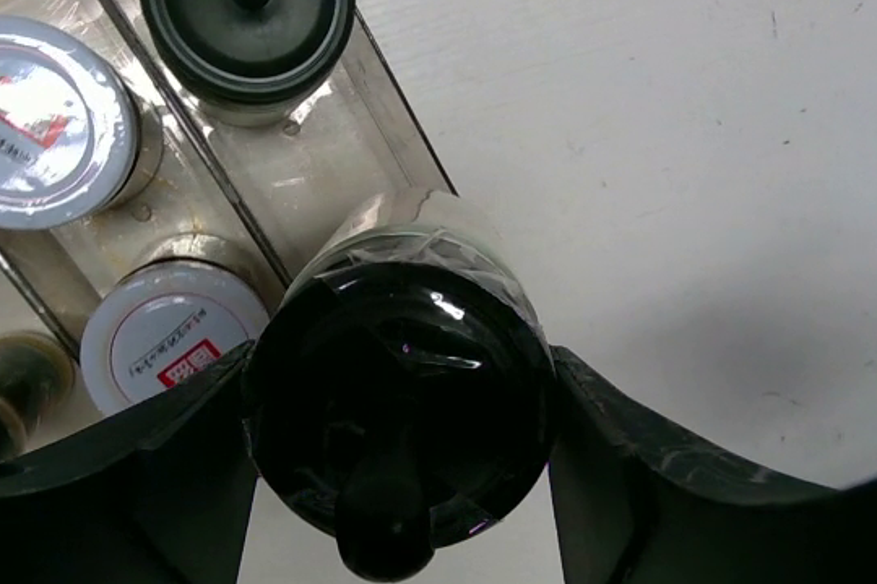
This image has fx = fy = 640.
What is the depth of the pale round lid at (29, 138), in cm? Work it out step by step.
Actual size ~ 6.0 cm
Opposite edges: (29, 20), (29, 227)
Size in pixels = 227 - 20 = 207 px
Distance = focal length * actual size / size in pixels = 640 * 6.0 / 207 = 18.6 cm
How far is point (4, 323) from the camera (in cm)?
28.0
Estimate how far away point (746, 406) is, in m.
0.413
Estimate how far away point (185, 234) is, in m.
0.295
